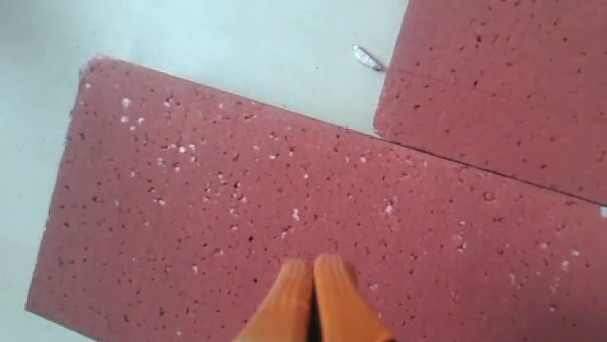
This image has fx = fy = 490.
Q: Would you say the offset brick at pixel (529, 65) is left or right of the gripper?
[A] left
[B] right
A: B
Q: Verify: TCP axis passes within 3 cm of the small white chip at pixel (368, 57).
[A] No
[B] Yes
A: A
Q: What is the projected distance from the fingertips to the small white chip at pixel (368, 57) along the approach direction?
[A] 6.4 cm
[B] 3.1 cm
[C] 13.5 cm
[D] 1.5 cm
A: C
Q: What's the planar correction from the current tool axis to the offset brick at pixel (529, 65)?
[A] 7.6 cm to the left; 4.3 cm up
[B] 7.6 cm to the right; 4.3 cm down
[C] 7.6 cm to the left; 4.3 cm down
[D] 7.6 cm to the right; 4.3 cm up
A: D
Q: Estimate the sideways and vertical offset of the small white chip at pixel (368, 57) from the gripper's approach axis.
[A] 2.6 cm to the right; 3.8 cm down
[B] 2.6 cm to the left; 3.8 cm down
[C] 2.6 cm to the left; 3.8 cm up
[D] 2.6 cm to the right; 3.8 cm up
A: D
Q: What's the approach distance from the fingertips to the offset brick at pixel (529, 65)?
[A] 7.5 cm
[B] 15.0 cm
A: A
